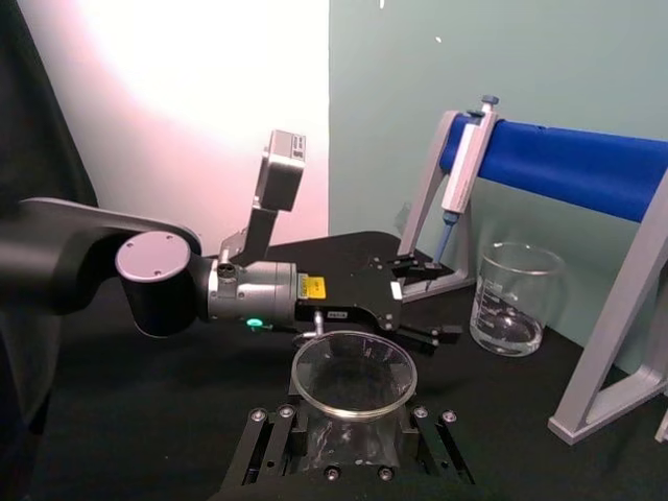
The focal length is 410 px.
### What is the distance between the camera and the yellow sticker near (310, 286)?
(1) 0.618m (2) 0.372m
2

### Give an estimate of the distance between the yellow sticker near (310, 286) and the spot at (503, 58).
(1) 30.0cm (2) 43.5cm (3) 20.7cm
2

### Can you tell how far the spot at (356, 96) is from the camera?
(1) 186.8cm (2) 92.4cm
2

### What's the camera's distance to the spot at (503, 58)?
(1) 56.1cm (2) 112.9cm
1

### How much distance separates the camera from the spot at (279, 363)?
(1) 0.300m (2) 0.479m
2

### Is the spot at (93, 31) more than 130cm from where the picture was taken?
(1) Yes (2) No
2

